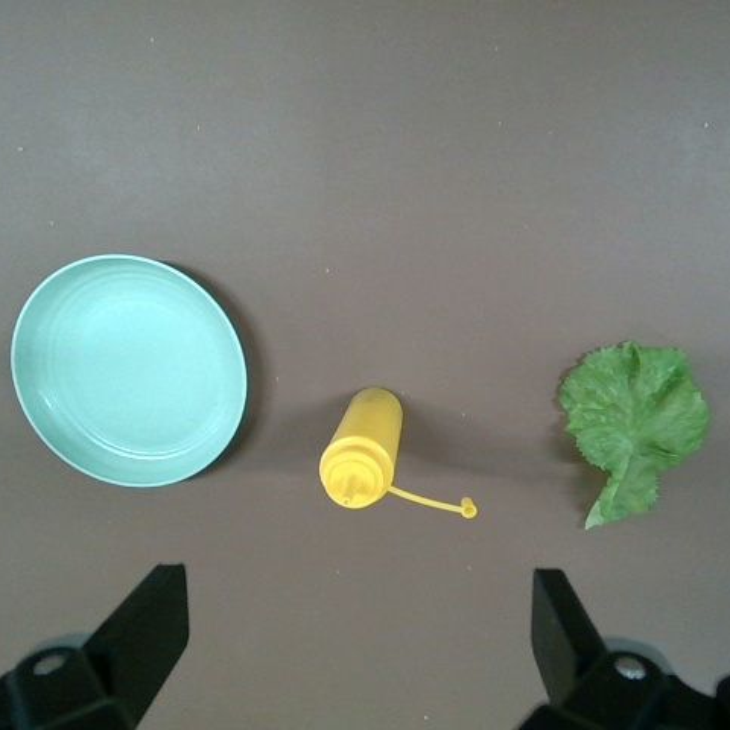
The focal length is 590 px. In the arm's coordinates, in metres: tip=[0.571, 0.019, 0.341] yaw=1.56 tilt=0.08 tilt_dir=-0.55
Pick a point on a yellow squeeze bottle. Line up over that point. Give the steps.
Yellow squeeze bottle: at (358, 464)
Spot straight below the gripper: (404, 362)
Error right in the picture ≈ -0.024 m
Error up in the picture ≈ -0.036 m
Picture right, in the arm's axes = (cos(yaw), sin(yaw)) = (cos(1.56), sin(1.56)) = (0.011, 1.000)
Picture up, in the arm's axes = (-sin(yaw), cos(yaw)) = (-1.000, 0.011)
Move = error right * picture right + error up * picture up = -0.024 * (0.011, 1.000) + (-0.036) * (-1.000, 0.011) = (0.036, -0.024) m
Goal = tip + move = (0.571, 0.019) + (0.036, -0.024) = (0.607, -0.005) m
Length of the move = sqrt(0.036^2 + (-0.024)^2) = 0.043 m
Lined up already (within 0.02 m)? 0.043 >= 0.02, so no
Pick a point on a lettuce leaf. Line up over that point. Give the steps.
Lettuce leaf: at (634, 406)
Spot straight below the gripper: (404, 362)
Error right in the picture ≈ 0.192 m
Error up in the picture ≈ -0.037 m
Picture right, in the arm's axes = (cos(yaw), sin(yaw)) = (cos(1.56), sin(1.56)) = (0.011, 1.000)
Picture up, in the arm's axes = (-sin(yaw), cos(yaw)) = (-1.000, 0.011)
Move = error right * picture right + error up * picture up = 0.192 * (0.011, 1.000) + (-0.037) * (-1.000, 0.011) = (0.039, 0.192) m
Goal = tip + move = (0.571, 0.019) + (0.039, 0.192) = (0.610, 0.211) m
Length of the move = sqrt(0.039^2 + 0.192^2) = 0.196 m
Lined up already (within 0.02 m)? 0.196 >= 0.02, so no
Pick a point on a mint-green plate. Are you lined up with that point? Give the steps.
Mint-green plate: at (128, 358)
Spot straight below the gripper: (404, 362)
Error right in the picture ≈ -0.236 m
Error up in the picture ≈ 0.007 m
Picture right, in the arm's axes = (cos(yaw), sin(yaw)) = (cos(1.56), sin(1.56)) = (0.011, 1.000)
Picture up, in the arm's axes = (-sin(yaw), cos(yaw)) = (-1.000, 0.011)
Move = error right * picture right + error up * picture up = -0.236 * (0.011, 1.000) + 0.007 * (-1.000, 0.011) = (-0.010, -0.236) m
Goal = tip + move = (0.571, 0.019) + (-0.010, -0.236) = (0.561, -0.217) m
Length of the move = sqrt((-0.010)^2 + (-0.236)^2) = 0.236 m
Lined up (within 0.02 m)? 0.236 >= 0.02, so no
